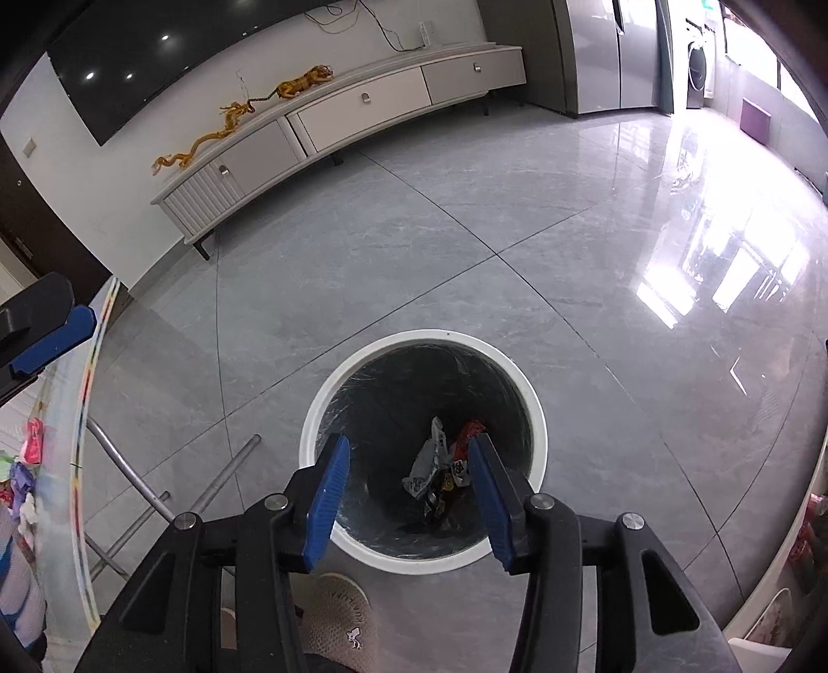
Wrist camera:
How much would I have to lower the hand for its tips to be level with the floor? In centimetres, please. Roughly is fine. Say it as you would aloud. forty-three centimetres
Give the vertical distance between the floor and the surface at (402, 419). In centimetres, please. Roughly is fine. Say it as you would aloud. fourteen centimetres
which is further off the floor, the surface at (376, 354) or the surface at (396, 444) the surface at (376, 354)
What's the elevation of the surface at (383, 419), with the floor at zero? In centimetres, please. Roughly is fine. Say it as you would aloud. seventeen centimetres
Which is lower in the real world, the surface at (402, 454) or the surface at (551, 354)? the surface at (551, 354)
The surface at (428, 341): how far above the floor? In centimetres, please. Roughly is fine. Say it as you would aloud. twenty-six centimetres
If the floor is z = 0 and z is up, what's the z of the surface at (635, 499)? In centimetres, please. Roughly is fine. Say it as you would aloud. zero centimetres
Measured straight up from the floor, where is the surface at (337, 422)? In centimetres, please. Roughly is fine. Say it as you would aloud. twenty-three centimetres
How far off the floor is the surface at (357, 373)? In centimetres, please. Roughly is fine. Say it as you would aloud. twenty-six centimetres
